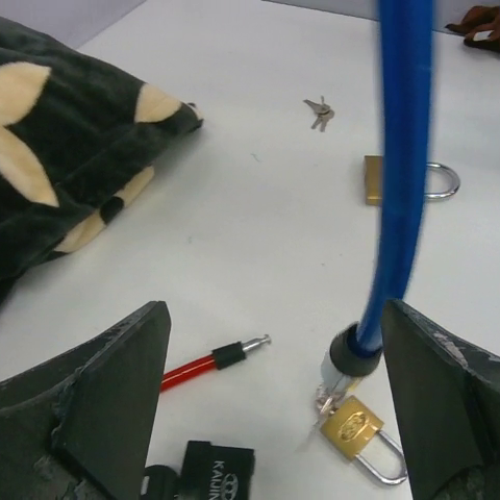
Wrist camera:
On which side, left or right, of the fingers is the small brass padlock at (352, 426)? right
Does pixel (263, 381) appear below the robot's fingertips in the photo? yes
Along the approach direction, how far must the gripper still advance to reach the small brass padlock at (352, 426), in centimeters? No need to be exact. 3
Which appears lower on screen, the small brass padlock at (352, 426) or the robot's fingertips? the small brass padlock at (352, 426)
